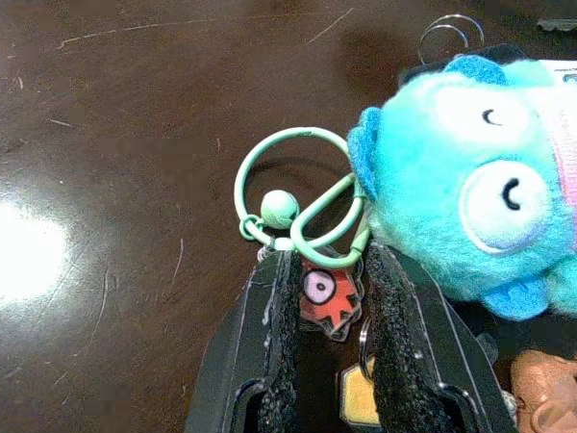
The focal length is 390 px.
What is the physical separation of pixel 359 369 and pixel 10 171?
12.7 cm

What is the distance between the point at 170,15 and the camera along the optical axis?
0.552ft

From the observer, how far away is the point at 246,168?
0.134 meters

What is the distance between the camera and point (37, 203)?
0.123 meters

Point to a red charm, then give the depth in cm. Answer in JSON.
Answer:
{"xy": [325, 291], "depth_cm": 11.9}

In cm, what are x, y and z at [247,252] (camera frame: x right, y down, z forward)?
(-1.3, 1.1, 12.4)

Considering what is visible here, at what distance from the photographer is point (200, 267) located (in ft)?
0.396

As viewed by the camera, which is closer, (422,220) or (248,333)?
(248,333)

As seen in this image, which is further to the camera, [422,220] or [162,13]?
[162,13]

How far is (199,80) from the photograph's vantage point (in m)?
0.154

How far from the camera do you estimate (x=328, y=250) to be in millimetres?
119

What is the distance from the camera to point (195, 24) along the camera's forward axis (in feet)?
0.550

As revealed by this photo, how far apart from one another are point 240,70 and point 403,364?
5.05 inches

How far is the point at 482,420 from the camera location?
0.199ft

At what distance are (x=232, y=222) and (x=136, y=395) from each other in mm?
57

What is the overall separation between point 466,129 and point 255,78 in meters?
0.088

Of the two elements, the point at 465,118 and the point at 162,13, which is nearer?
the point at 465,118

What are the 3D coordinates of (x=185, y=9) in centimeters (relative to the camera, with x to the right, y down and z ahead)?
(-4.6, -9.2, 17.1)
